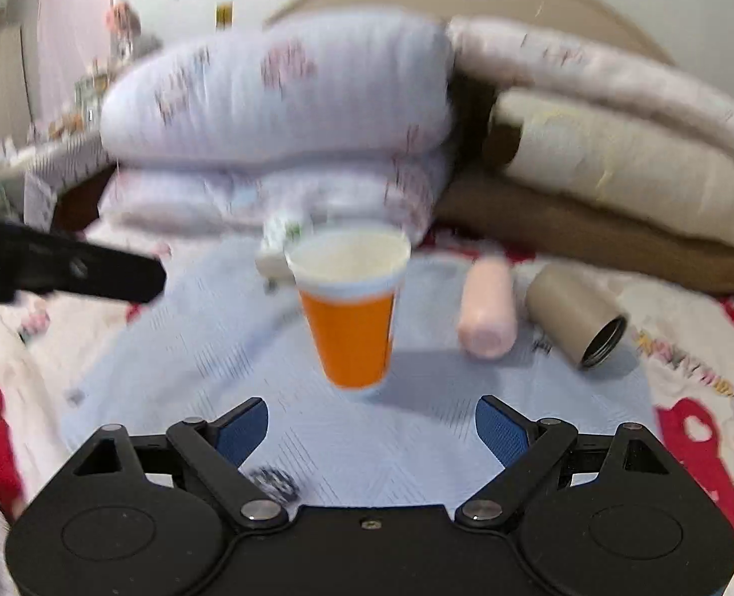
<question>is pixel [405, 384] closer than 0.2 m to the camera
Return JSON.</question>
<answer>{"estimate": false}</answer>
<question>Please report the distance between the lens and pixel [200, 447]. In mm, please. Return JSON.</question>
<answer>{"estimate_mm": 77}</answer>
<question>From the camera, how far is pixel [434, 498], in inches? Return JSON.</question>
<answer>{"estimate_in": 10}</answer>
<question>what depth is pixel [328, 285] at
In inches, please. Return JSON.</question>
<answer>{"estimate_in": 10}</answer>
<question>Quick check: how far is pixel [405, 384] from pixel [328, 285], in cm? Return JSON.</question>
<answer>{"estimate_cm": 14}</answer>
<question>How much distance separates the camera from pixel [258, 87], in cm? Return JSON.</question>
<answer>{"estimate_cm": 43}</answer>
